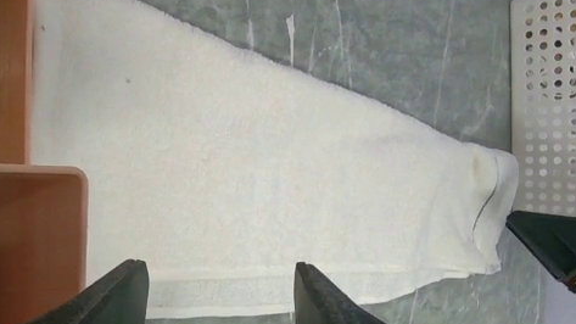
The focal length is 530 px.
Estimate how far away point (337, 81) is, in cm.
40.2
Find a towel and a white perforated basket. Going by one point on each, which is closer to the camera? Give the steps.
Towel: at (258, 172), depth ≈ 34.8 cm
White perforated basket: at (566, 115), depth ≈ 60.3 cm
Depths: 34.8 < 60.3
Closer: towel
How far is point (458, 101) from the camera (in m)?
0.545
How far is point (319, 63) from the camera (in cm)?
38.5
